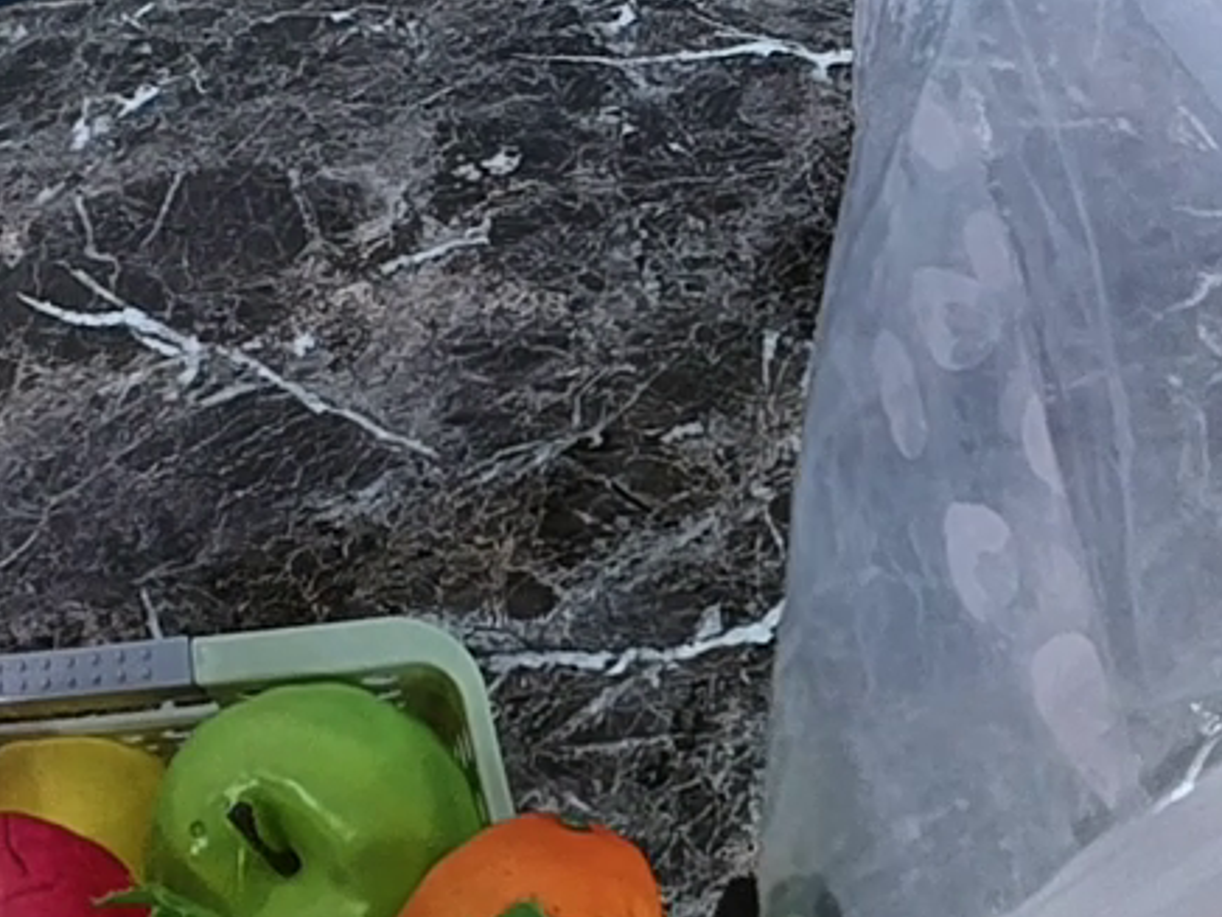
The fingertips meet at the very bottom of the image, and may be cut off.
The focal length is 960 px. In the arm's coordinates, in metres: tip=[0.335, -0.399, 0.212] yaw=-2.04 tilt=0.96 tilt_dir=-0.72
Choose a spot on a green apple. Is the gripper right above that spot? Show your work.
Green apple: at (309, 803)
Spot straight below the gripper: (650, 900)
Error right in the picture ≈ -0.063 m
Error up in the picture ≈ 0.014 m
Picture right, in the arm's axes = (cos(yaw), sin(yaw)) = (cos(-2.04), sin(-2.04)) = (-0.452, -0.892)
Picture up, in the arm's axes = (-sin(yaw), cos(yaw)) = (0.892, -0.452)
Move = error right × picture right + error up × picture up = -0.063 × (-0.452, -0.892) + 0.014 × (0.892, -0.452) = (0.041, 0.050) m
Target = tip + move = (0.335, -0.399) + (0.041, 0.050) = (0.376, -0.349) m
Length of the move = √(0.041² + 0.050²) = 0.065 m
Lined up (within 0.02 m)? 0.065 ≥ 0.02, so no
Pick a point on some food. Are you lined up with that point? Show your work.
Food: at (91, 789)
Spot straight below the gripper: (650, 900)
Error right in the picture ≈ -0.118 m
Error up in the picture ≈ 0.010 m
Picture right, in the arm's axes = (cos(yaw), sin(yaw)) = (cos(-2.04), sin(-2.04)) = (-0.452, -0.892)
Picture up, in the arm's axes = (-sin(yaw), cos(yaw)) = (0.892, -0.452)
Move = error right × picture right + error up × picture up = -0.118 × (-0.452, -0.892) + 0.010 × (0.892, -0.452) = (0.062, 0.101) m
Target = tip + move = (0.335, -0.399) + (0.062, 0.101) = (0.397, -0.298) m
Length of the move = √(0.062² + 0.101²) = 0.119 m
Lined up (within 0.02 m)? 0.119 ≥ 0.02, so no
